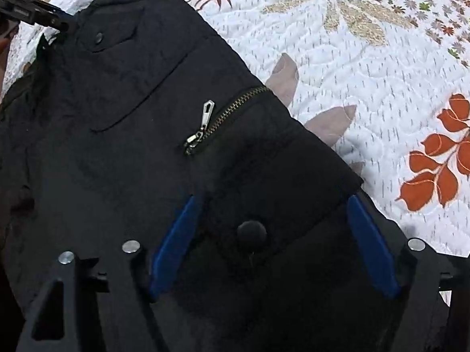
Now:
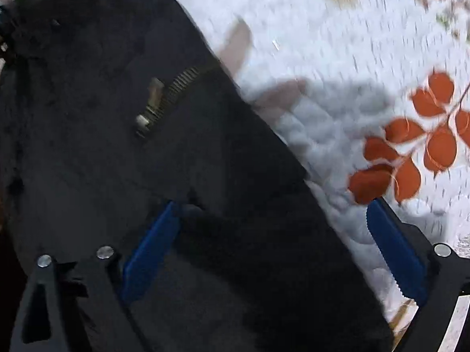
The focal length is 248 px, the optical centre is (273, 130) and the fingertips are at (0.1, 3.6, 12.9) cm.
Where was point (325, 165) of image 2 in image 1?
[378, 179]
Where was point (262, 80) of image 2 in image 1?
[312, 109]
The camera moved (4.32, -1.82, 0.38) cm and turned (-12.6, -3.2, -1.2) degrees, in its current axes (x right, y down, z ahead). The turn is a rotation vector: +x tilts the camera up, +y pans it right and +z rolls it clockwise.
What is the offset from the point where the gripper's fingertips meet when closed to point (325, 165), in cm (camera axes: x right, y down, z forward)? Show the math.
In image 1: (378, 179)
Lens distortion: too large to triangulate
Depth by eye: about 13.5 cm
Right of the camera = (x - centre x) * depth / focal length = (325 - 273) * 13.5 / 248 = 2.8 cm
Down from the camera = (y - centre y) * depth / focal length = (165 - 130) * 13.5 / 248 = 1.9 cm
Offset = (right, down, depth) - fingertips = (2.8, 1.9, 13.5) - (0.1, 3.6, 12.9) = (2.7, -1.7, 0.6) cm
Between the fingers? maybe
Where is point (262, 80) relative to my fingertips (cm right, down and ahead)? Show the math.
In image 1: (312, 109)
Lens distortion: small
With the camera's turn undone = (312, 109) rotated by (12.6, 3.2, 1.2) degrees = (330, 53)
Parallax in x = 330 - 262 = 68 px
Pixels from centre = 330 - 273 = 57 px
Depth = (focal length * move right - pixels from centre * move ahead) / parallax = (248 * 4.32 - 57 * 0.38) / 68 = (1071.36 - 21.66) / 68 = 1049.7 / 68 = 15.4 cm
Right of the camera = (x - centre x) * depth / focal length = (262 - 273) * 15.4 / 248 = -0.7 cm
Down from the camera = (y - centre y) * depth / focal length = (80 - 130) * 15.4 / 248 = -3.1 cm
Offset = (right, down, depth) - fingertips = (-0.7, -3.1, 15.4) - (0.1, 3.6, 12.9) = (-0.8, -6.7, 2.5) cm
Between the fingers? no
